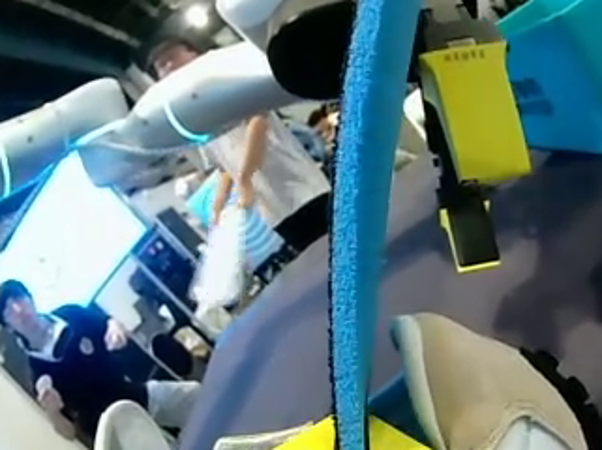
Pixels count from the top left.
Depth-wise, which is further back, the insole @ column 364, row 130 or the spot at column 60, row 25? spot at column 60, row 25
what's the real distance the insole @ column 364, row 130 to the spot at column 451, row 199
Give it in mm. Digits only. 137
Can you tell how far the spot at column 398, row 34 is from the camera in mm? Digits only. 63
How far back from the lens is the spot at column 143, row 32 in mm? Digits only. 5787
Tell me if the spot at column 126, row 385 is nearer to the camera than 2900 mm. Write 1 for yes and 0 for no. 1
Distance of the spot at column 451, row 199 from the lens in mm? Digits only. 189
Calculate the distance from the spot at column 419, row 349 to the spot at column 481, row 394. Give it in mm. Digits only. 23
